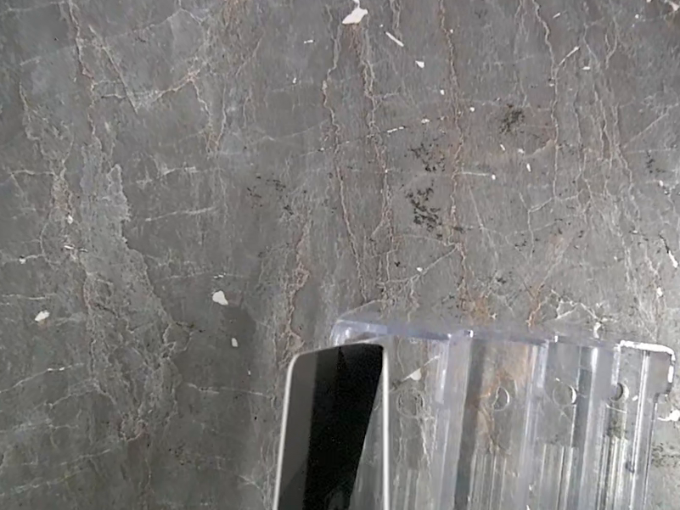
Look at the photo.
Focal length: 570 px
Question: the depth at pixel (576, 283)?
Answer: approx. 0.201 m

Question: Checking: how far is pixel (158, 52) from pixel (236, 266)?
Answer: approx. 0.082 m

Question: From the camera, how far is pixel (236, 266)?
Answer: approx. 0.219 m

Question: Compute the depth of pixel (158, 52) in camera coordinates.
Answer: approx. 0.227 m

Question: i need the depth for pixel (454, 247)
Answer: approx. 0.208 m

Question: What's the distance from my viewpoint to pixel (337, 167)?
Answer: approx. 0.216 m

Question: How far is pixel (653, 409) from where the picture was taken?
Answer: approx. 0.195 m

